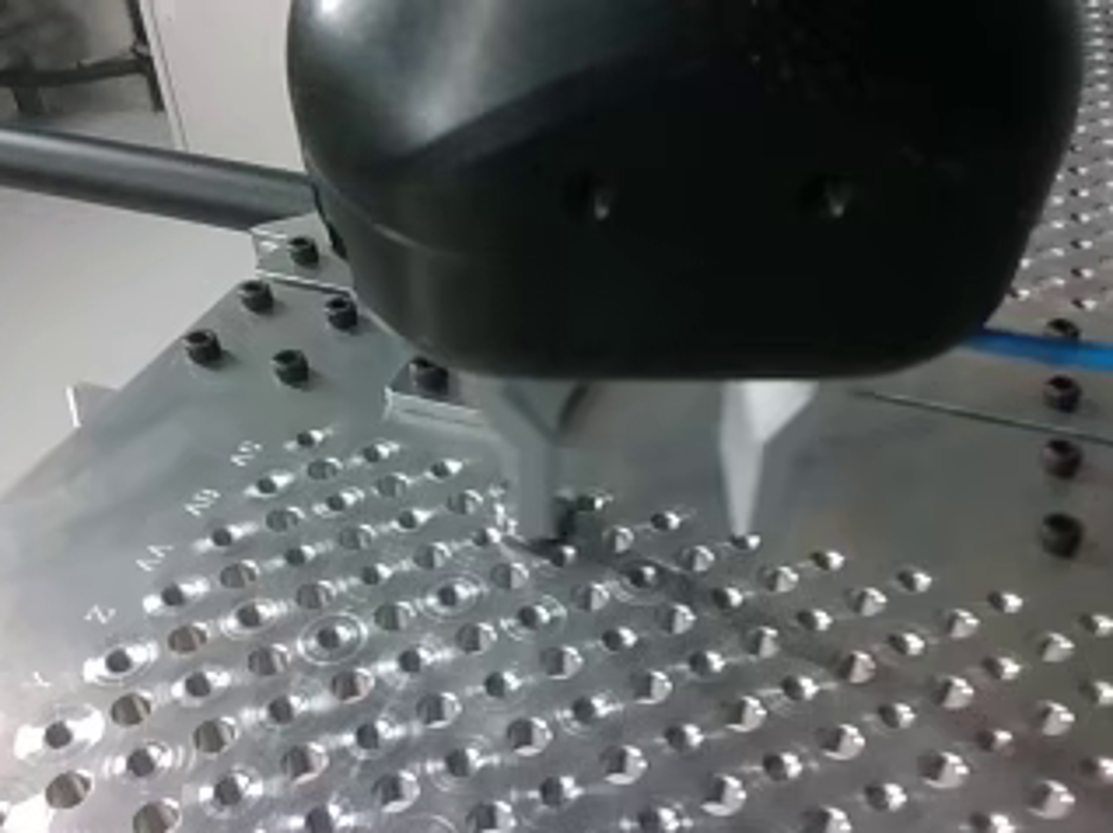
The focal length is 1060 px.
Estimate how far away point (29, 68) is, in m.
2.018
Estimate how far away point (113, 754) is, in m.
0.210
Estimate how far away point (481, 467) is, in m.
0.281
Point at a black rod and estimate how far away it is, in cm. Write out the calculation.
Pixel: (159, 183)
Endpoints: (55, 194), (65, 139)
Size in pixels = √((65 - 55)² + (194 - 139)²) = 56 px
Physical size ≈ 2.5 cm
Distance from the camera = focal length × physical size / size in pixels = 1060 × 2.5 / 56 = 47.3 cm
